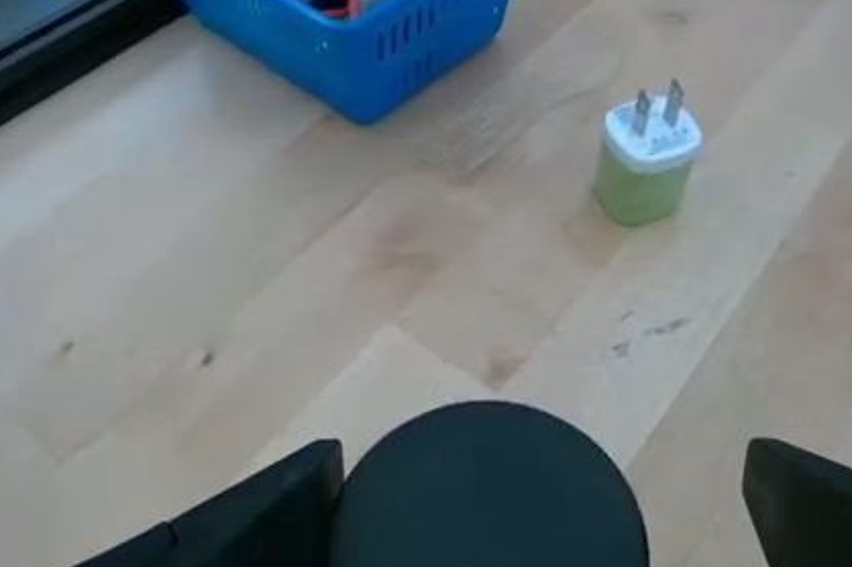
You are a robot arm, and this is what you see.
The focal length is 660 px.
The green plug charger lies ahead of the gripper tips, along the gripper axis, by 5.3 inches.
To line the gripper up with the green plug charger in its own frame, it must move 1.5 inches up.
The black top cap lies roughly 1.0 inches from the fingertips.
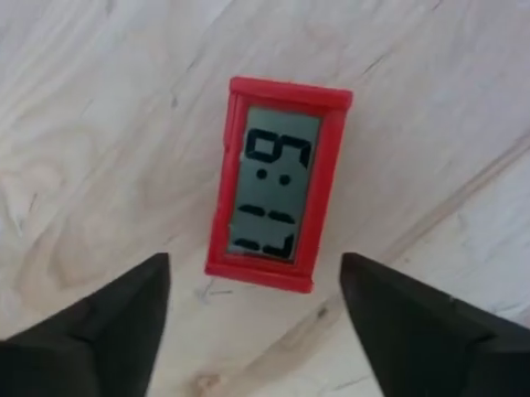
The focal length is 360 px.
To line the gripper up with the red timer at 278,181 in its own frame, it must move 1.0 inches up.
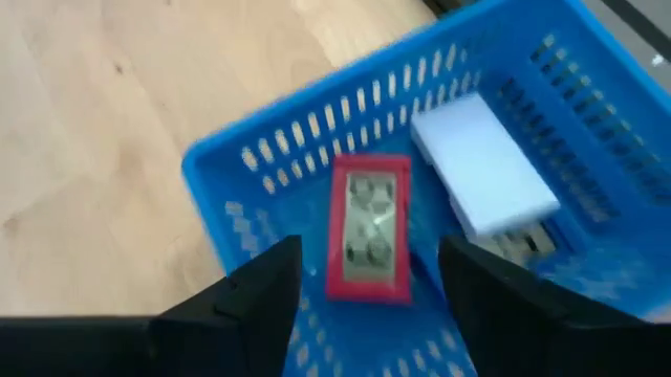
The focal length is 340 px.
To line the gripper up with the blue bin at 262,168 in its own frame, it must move 0.6 inches up.
